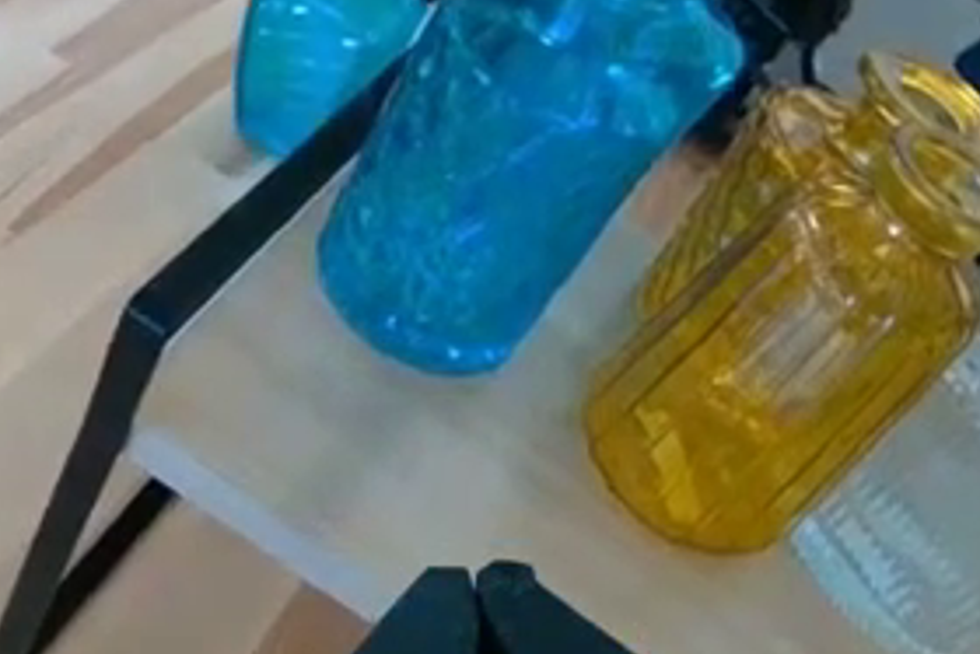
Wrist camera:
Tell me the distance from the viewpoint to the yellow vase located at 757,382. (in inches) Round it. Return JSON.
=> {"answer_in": 11}
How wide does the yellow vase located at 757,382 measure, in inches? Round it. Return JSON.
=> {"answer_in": 2}
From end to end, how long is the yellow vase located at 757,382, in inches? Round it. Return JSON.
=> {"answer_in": 5}
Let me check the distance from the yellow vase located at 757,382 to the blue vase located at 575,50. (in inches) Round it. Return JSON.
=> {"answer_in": 3}
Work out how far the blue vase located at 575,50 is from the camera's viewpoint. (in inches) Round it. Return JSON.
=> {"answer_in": 10}
